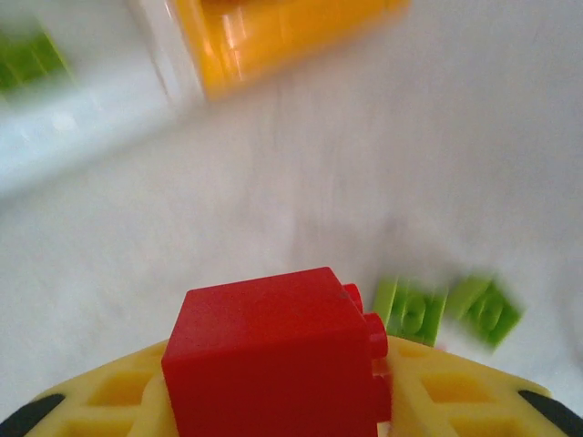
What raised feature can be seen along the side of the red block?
It has round studs sticking out along its right side.
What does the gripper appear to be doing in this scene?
It appears to be holding a red toy brick above a pale surface.
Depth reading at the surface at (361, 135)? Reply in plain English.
Its depth is about 21.4 cm.
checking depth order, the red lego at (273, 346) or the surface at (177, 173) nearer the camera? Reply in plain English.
Closer: the red lego at (273, 346)
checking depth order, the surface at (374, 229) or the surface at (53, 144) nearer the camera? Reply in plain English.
The closer one is the surface at (53, 144).
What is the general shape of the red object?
It is a boxy, rectangular block with small round knobs on one side.
